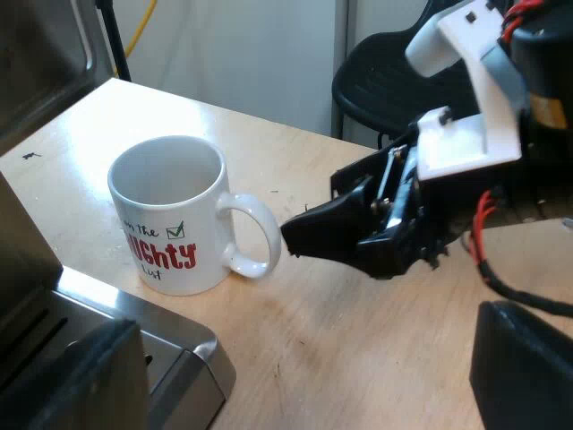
[request] What gripper opening do I need for the mug (mm)? Just the number.
[reply] 90
[request] how far between the mug at (169, 215) and the bench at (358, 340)
I need it in mm. Just the number.
[reply] 158
[request] Give the depth of the bench relative to the camera. I need it in mm. Just the number.
[reply] 385
[request] Report the depth value at the mug. I need it in mm. Just the number.
[reply] 351
